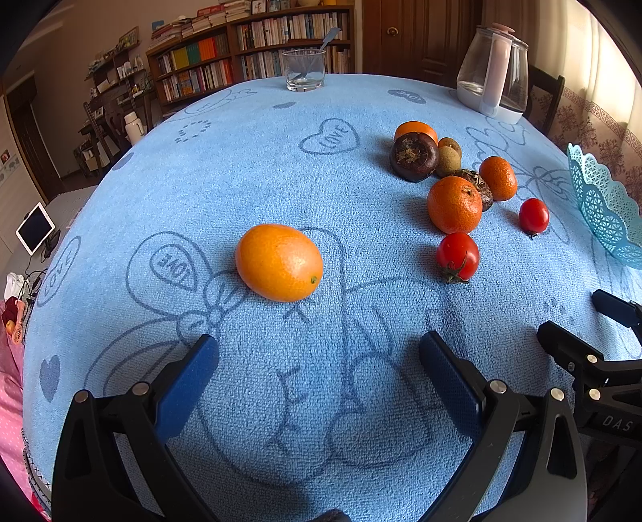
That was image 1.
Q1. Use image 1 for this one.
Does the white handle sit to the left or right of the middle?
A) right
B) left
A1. A

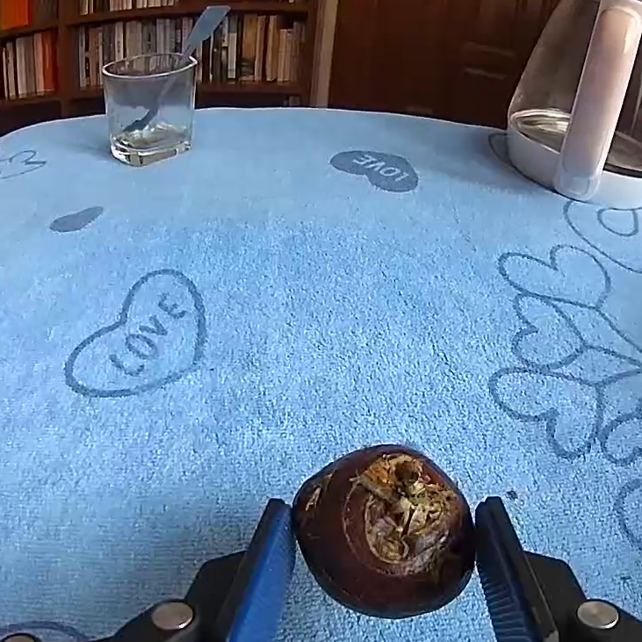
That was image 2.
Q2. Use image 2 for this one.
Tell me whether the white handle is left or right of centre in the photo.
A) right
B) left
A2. A

